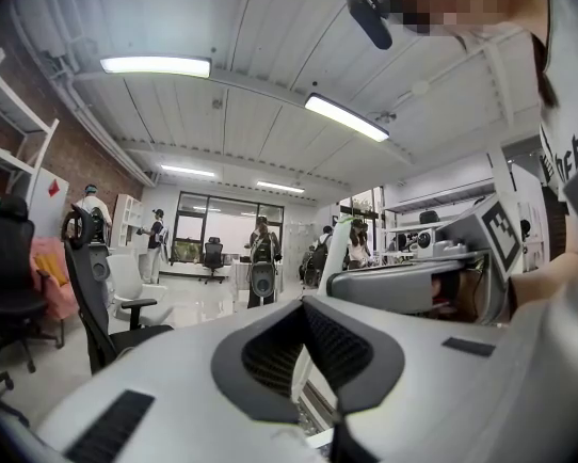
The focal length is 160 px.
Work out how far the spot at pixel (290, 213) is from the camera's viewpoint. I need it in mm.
That's 4695 millimeters.
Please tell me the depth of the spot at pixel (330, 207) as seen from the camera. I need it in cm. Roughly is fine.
Somewhere near 521 centimeters.
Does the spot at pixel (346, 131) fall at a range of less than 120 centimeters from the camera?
no
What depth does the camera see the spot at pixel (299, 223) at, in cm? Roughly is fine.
477 centimeters or so.
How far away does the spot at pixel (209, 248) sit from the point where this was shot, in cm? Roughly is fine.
Around 375 centimeters.
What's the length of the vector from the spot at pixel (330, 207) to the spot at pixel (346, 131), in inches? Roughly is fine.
Straight line: 132 inches.
